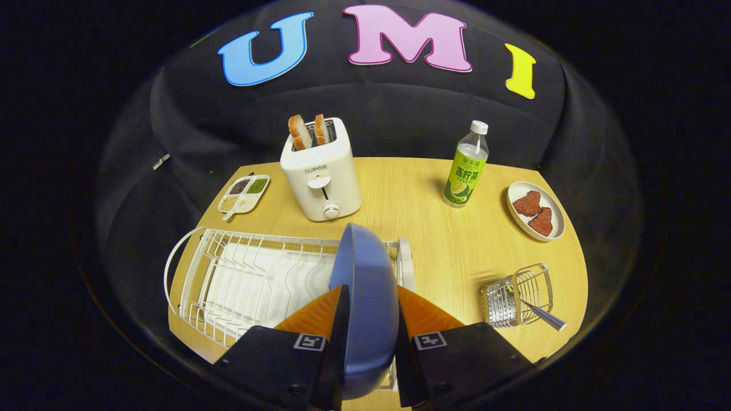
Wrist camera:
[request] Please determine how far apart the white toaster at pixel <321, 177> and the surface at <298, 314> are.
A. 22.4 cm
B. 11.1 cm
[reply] A
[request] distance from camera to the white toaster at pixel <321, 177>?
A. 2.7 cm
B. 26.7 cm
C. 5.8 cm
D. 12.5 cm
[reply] B
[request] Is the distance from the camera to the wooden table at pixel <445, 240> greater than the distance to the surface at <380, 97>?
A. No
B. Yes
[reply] A
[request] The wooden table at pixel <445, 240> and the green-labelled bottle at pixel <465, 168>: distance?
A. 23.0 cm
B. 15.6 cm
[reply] B
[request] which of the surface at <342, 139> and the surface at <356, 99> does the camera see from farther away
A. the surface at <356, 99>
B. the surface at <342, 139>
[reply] A
